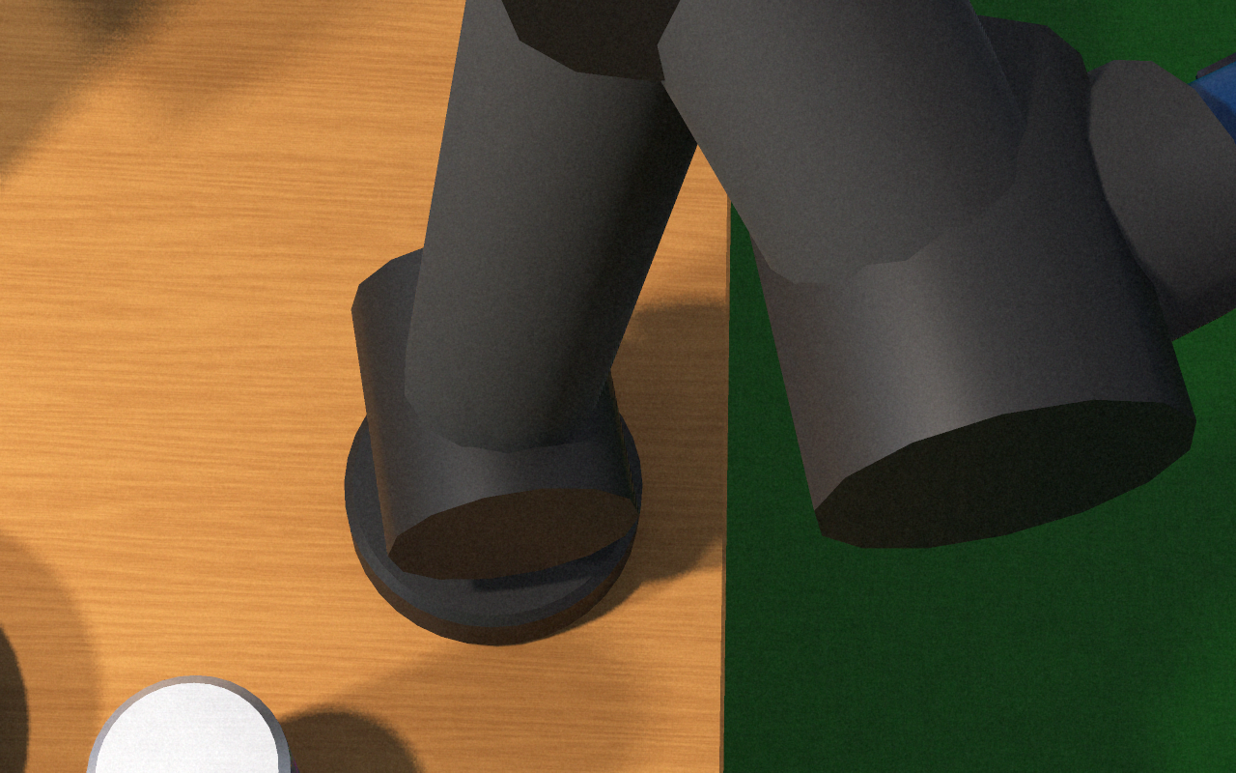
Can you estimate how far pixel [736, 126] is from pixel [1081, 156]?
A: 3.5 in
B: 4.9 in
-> A
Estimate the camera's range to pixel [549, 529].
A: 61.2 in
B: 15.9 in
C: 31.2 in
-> C
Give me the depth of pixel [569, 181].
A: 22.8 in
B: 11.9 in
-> A
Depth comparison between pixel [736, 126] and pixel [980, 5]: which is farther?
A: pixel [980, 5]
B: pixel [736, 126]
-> A
